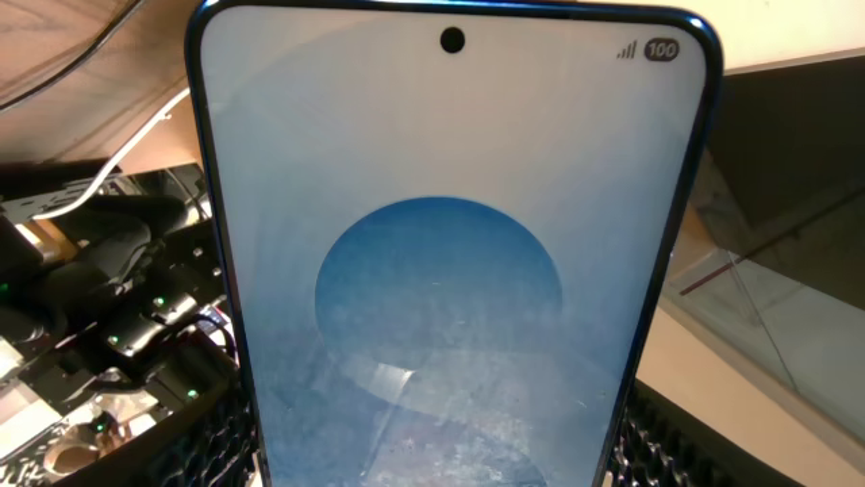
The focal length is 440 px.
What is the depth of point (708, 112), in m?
0.07
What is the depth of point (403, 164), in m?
0.07
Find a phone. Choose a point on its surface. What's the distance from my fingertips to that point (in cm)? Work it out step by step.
Where the fingertips would meet: pixel (431, 399), depth ≈ 9.5 cm
Phone: pixel (452, 142), depth ≈ 6.8 cm
Forward = object depth − fingertip depth = 6.8 − 9.5 = -2.7 cm
Right of the fingertips ≈ 0.3 cm
Down from the fingertips ≈ -4.9 cm
Total distance = √(forward² + right² + down²) = √((-2.7)² + 0.3² + (-4.9)²) = 5.6 cm
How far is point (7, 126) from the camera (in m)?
0.36
